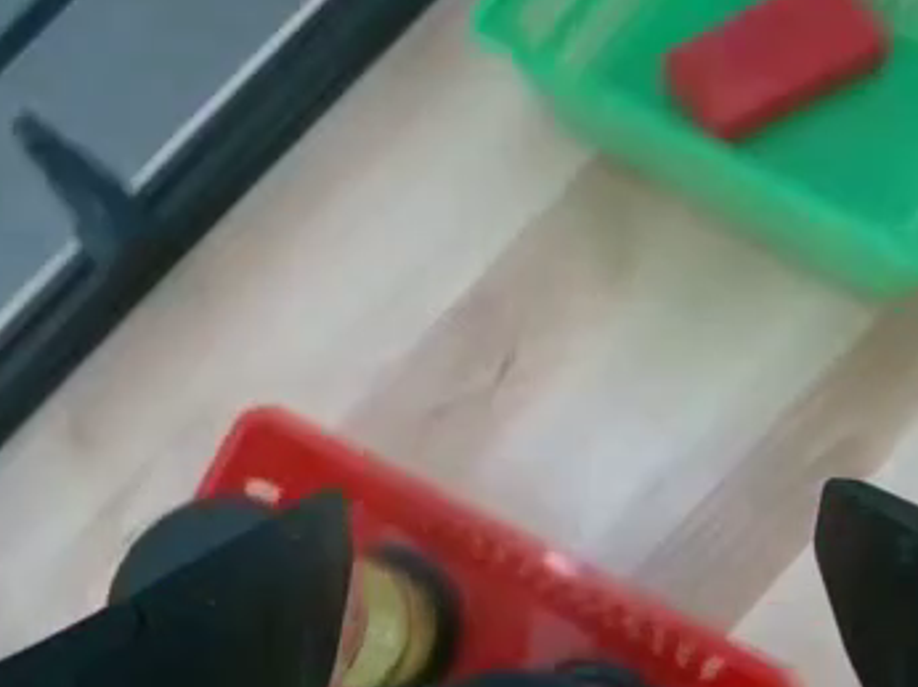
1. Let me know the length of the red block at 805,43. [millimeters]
Estimated 63mm.
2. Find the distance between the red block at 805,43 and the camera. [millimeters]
It's about 265mm away.
